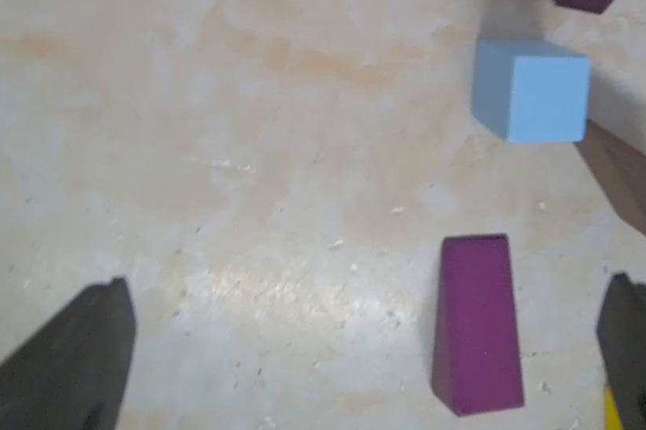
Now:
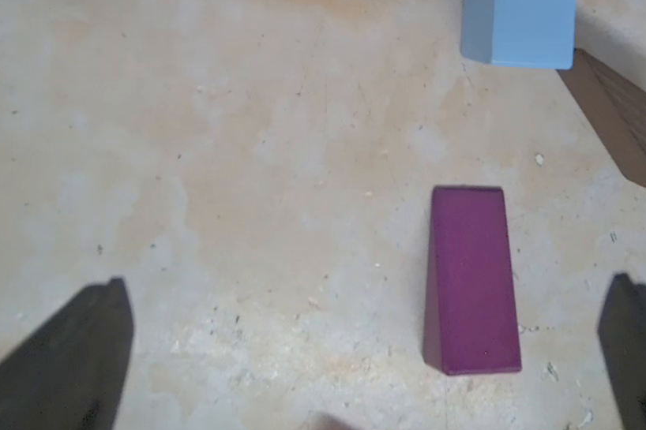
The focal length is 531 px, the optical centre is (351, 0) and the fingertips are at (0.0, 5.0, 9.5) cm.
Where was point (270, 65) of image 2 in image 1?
[286, 137]
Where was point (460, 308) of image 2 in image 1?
[468, 344]
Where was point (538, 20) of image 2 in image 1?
[553, 98]
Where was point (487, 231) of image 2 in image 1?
[493, 273]
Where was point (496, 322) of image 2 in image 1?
[500, 352]
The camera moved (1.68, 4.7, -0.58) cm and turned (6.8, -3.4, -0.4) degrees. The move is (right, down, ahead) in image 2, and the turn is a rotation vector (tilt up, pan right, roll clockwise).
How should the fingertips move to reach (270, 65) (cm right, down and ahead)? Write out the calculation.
Match in image 1: (286, 137)
Lens distortion: small
Without the rotation = (286, 137) rotated by (-6.8, 3.4, 0.4) degrees = (315, 205)
Disparity in y = 205 - 65 = 140 px
Pixels from centre = 205 - 0 = 205 px
Depth = (focal length * move down - pixels from centre * move ahead) / disparity = (531 * 4.7 - 205 * (-0.58)) / 140 = (2495.7 - (-118.9)) / 140 = 2614.6 / 140 = 18.7 cm
Right of the camera = (x - centre x) * depth / focal length = (270 - 351) * 18.7 / 531 = -2.9 cm
Down from the camera = (y - centre y) * depth / focal length = (65 - 0) * 18.7 / 531 = 2.3 cm
Offset = (right, down, depth) - fingertips = (-2.9, 2.3, 18.7) - (0.0, 5.0, 9.5) = (-2.9, -2.7, 9.2) cm
Between the fingers? no
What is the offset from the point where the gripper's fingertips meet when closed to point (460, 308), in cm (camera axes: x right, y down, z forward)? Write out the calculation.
Match in image 1: (468, 344)
Lens distortion: small
Without the rotation = (468, 344) rotated by (-6.8, 3.4, 0.4) degrees = (511, 449)
Disparity in y = 449 - 308 = 141 px
Pixels from centre = 449 - 0 = 449 px
Depth = (focal length * move down - pixels from centre * move ahead) / disparity = (531 * 4.7 - 449 * (-0.58)) / 141 = (2495.7 - (-260.42)) / 141 = 2756.12 / 141 = 19.5 cm
Right of the camera ≈ 4.0 cm
Down from the camera ≈ 10.5 cm
Offset = (right, down, depth) - fingertips = (4.0, 10.5, 19.5) - (0.0, 5.0, 9.5) = (4.0, 5.5, 10.0) cm
Between the fingers? no
